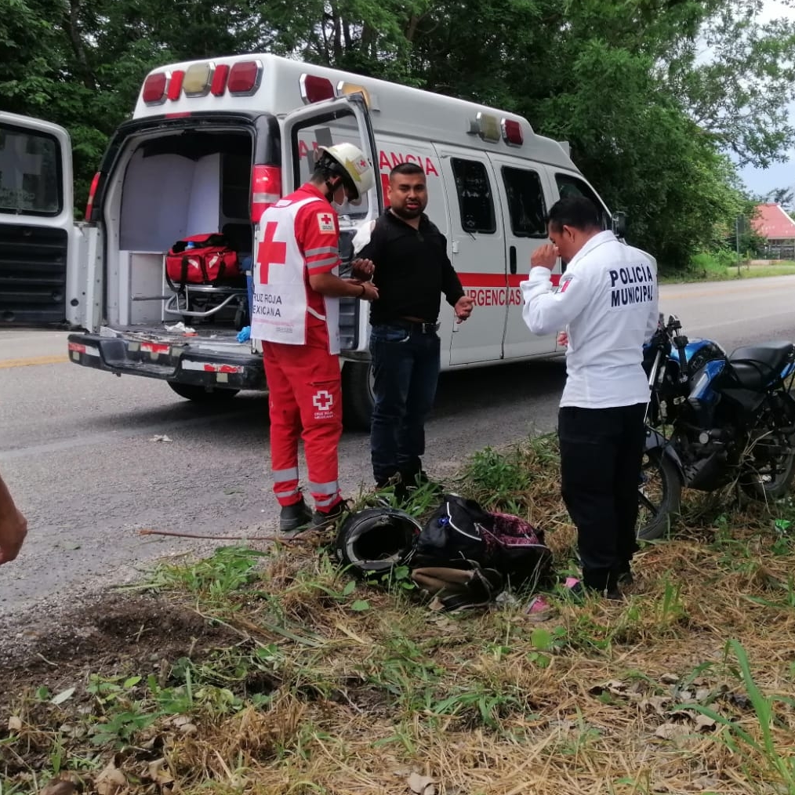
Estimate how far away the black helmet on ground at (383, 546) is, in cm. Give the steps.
Edge pixels: (335, 542), (416, 542)
Physical size ≈ 35.5 cm
Apparent size = 416 - 335 = 81 px
Focal length ≈ 860 px
Depth = focal length · physical size / apparent size = 860 · 35.5 / 81 = 376.9 cm
